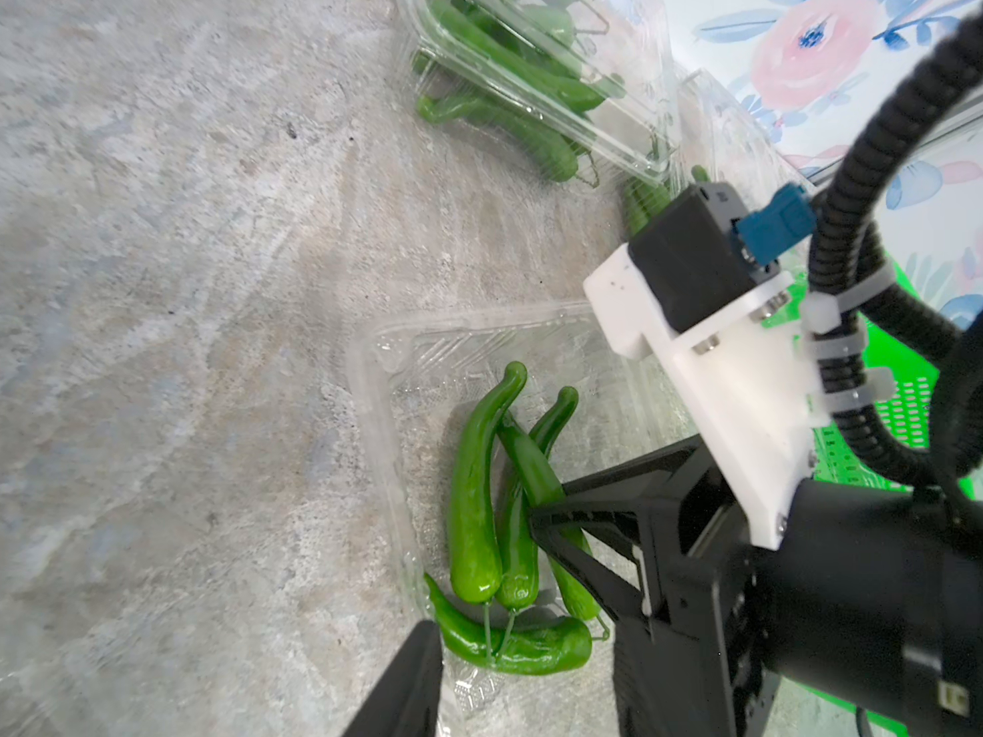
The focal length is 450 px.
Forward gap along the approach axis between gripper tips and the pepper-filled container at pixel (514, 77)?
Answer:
The pepper-filled container at pixel (514, 77) is 183 mm ahead.
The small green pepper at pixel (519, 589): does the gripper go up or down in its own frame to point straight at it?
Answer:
In the gripper's frame, pointing straight at the small green pepper at pixel (519, 589) requires the gripper to move down.
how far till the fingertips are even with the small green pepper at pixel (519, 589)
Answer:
Around 71 mm to go.
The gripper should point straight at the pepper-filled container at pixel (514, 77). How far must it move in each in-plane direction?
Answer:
The move is 7 mm to the left and 112 mm up.
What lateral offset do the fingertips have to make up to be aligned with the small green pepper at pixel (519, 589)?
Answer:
Should be 4 mm to the left.
